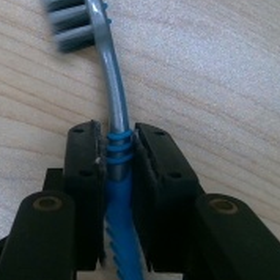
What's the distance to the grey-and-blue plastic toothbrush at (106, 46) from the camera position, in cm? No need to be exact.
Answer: Seen from the camera, the grey-and-blue plastic toothbrush at (106, 46) lies at a depth of 10 centimeters.
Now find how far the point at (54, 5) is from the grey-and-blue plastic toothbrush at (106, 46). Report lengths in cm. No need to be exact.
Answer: A straight line from the grey-and-blue plastic toothbrush at (106, 46) to the point at (54, 5) would be 2 centimeters long.
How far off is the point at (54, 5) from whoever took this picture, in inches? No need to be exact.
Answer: The depth of the point at (54, 5) is 4 inches.
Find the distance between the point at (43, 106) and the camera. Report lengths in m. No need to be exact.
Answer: The point at (43, 106) has a depth from the camera of 0.11 meters.
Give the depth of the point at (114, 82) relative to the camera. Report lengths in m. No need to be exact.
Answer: From where the picture was taken, the point at (114, 82) is about 0.10 meters away.
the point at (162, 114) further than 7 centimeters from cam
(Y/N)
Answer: Y
